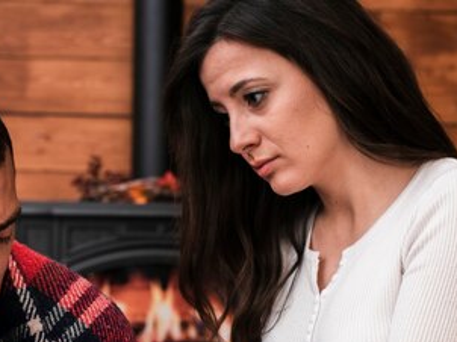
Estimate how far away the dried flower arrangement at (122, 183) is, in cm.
324.4
